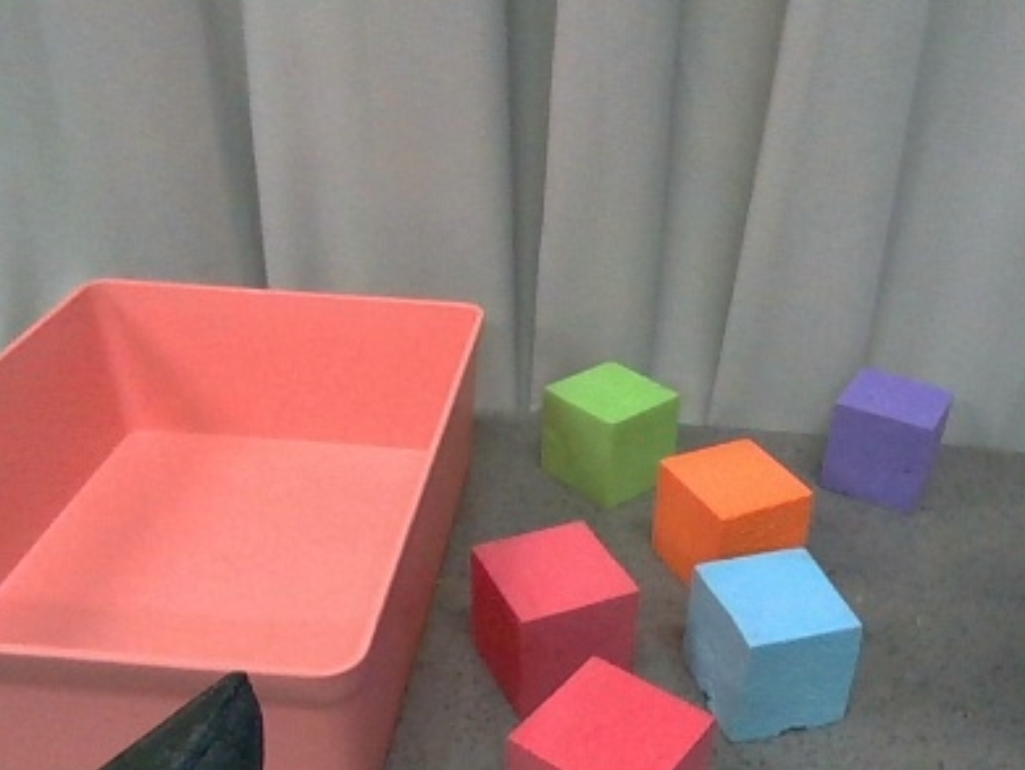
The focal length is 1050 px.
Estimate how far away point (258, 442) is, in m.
0.675
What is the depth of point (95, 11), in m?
0.600
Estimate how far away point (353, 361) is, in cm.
64.8
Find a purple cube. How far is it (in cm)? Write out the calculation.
Location: (892, 416)
Opposite edges: (867, 501), (900, 377)
Span in pixels = √((900 − 867)² + (501 − 377)²) = 128 px
Physical span ≈ 8.1 cm
Distance from the camera = focal length × physical span ÷ span in pixels = 1050 × 8.1 ÷ 128 = 66.4 cm
